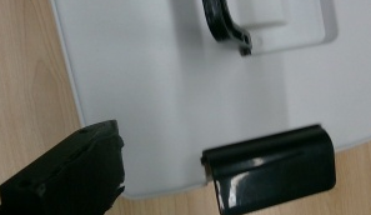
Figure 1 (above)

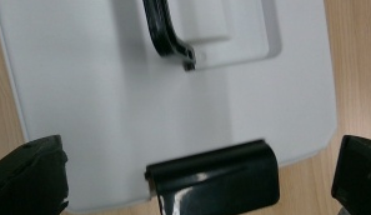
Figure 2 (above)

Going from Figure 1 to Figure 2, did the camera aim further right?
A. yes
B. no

A. yes

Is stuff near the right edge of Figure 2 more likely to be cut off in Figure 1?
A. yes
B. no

A. yes

